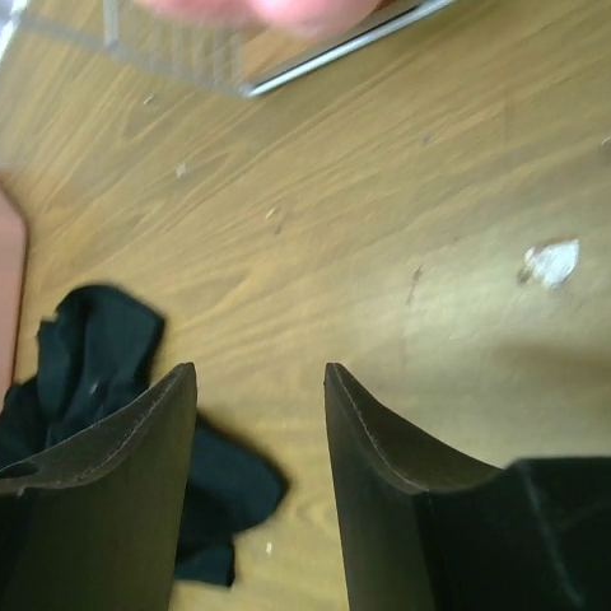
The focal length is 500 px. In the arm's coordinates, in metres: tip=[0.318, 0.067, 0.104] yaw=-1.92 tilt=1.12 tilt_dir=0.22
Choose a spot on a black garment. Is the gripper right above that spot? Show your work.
Black garment: pixel (99, 344)
Going straight down, the gripper lands at: (423, 352)
Error right in the image ≈ -0.303 m
Error up in the image ≈ -0.013 m
Image right, in the arm's axes = (cos(yaw), sin(yaw)) = (cos(-1.92), sin(-1.92)) = (-0.342, -0.940)
Image up, in the arm's axes = (-sin(yaw), cos(yaw)) = (0.940, -0.342)
Move = error right × image right + error up × image up = -0.303 × (-0.342, -0.940) + (-0.013) × (0.940, -0.342) = (0.091, 0.289) m
Goal = tip + move = (0.318, 0.067) + (0.091, 0.289) = (0.409, 0.356) m
Length of the move = √(0.091² + 0.289²) = 0.303 m
Lined up (within 0.02 m)? 0.303 ≥ 0.02, so no
